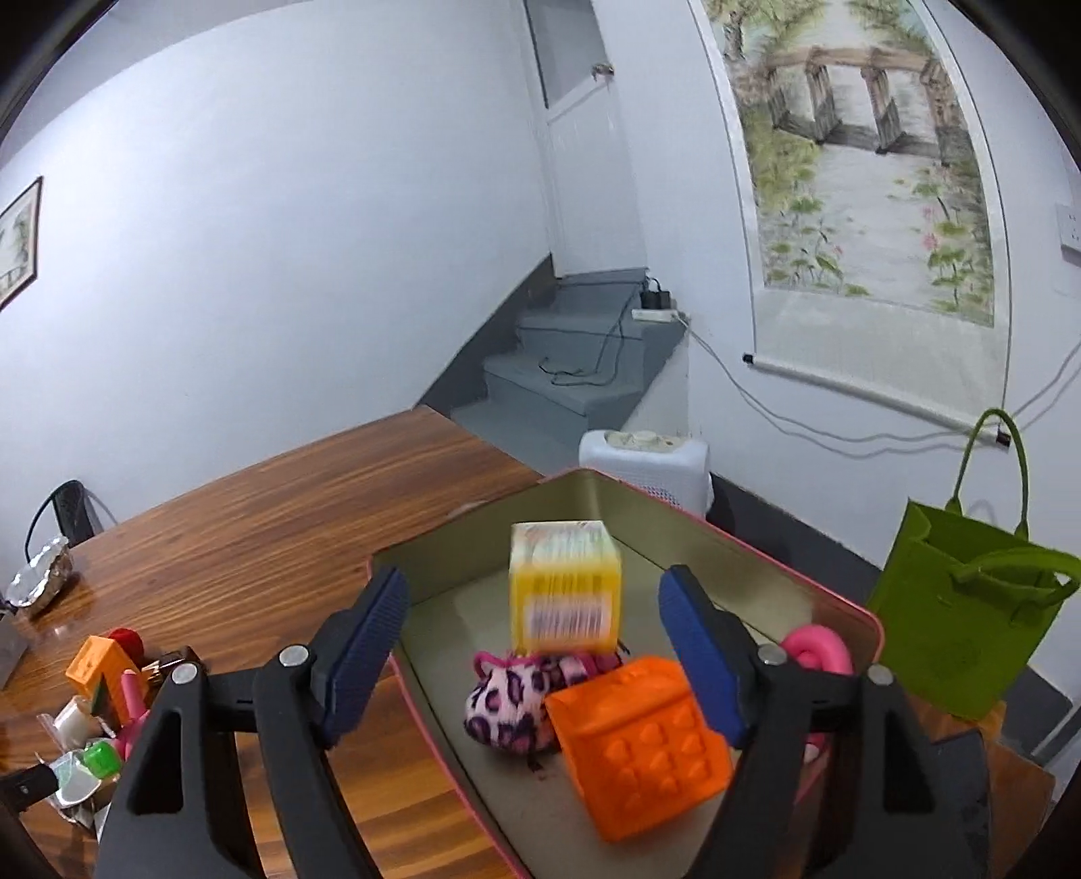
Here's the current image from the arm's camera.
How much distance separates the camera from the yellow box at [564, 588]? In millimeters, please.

159mm

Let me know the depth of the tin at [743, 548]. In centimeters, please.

20.5cm

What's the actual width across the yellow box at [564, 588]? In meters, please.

0.045m

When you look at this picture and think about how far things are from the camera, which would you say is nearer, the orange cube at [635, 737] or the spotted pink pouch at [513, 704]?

the orange cube

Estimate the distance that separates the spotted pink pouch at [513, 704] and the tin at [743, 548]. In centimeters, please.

14.5cm

